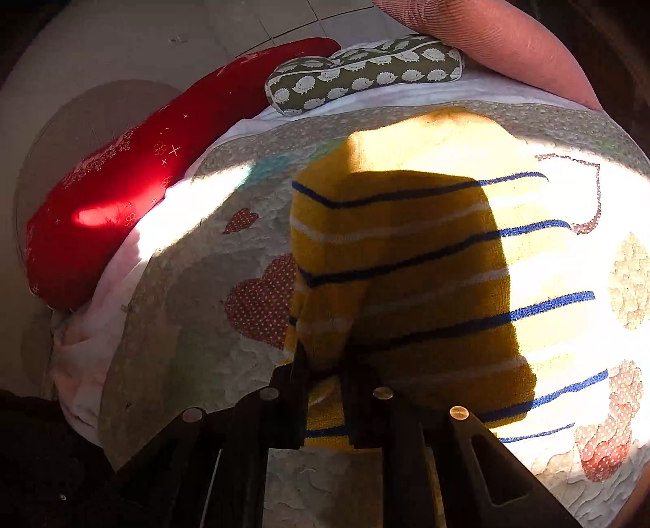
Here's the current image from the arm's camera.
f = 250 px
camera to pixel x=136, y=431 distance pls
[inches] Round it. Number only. 7
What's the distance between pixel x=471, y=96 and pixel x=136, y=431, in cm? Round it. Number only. 67
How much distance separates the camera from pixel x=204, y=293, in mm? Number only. 257
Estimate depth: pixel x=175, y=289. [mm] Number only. 283
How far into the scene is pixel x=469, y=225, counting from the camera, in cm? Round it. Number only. 11
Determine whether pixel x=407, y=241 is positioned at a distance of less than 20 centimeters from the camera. Yes
